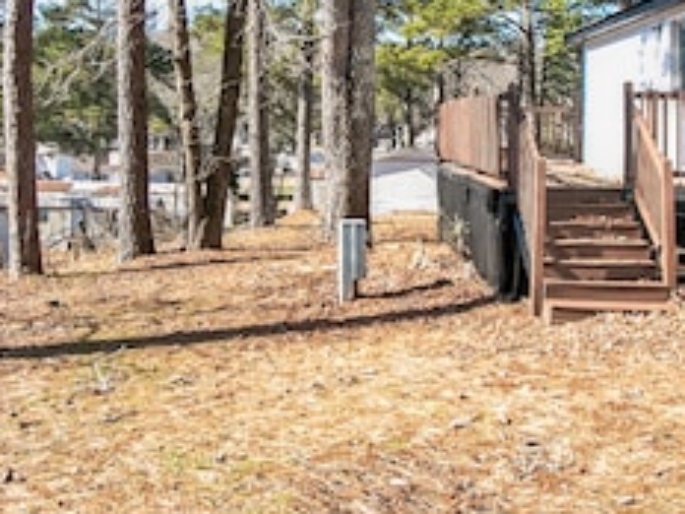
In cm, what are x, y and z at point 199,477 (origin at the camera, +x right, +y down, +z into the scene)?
(-62, 95, 417)

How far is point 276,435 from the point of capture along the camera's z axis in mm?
4703

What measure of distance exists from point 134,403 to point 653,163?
470cm

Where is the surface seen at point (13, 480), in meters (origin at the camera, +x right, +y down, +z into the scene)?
(-1.45, 0.97, 4.22)

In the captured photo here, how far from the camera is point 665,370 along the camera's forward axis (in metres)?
5.82

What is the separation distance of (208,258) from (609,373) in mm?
7223

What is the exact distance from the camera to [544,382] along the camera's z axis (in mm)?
5606

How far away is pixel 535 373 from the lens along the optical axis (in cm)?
581

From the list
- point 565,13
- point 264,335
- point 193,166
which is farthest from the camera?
point 565,13

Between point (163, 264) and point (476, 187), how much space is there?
4333mm

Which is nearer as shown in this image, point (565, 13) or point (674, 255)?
point (674, 255)

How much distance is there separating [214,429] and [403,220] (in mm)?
11206

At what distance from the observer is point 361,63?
9.45 metres

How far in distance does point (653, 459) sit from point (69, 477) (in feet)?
8.60

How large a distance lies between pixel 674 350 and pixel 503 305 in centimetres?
183

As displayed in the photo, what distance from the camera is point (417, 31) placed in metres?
22.7

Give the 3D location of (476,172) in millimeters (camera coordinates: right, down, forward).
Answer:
(1511, -962, 10299)

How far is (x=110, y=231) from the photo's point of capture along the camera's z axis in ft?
83.2

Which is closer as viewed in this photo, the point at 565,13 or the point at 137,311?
the point at 137,311

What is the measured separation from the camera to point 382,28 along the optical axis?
2416 centimetres

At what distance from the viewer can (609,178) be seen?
12766 millimetres

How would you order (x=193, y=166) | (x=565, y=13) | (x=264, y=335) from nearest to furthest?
(x=264, y=335), (x=193, y=166), (x=565, y=13)
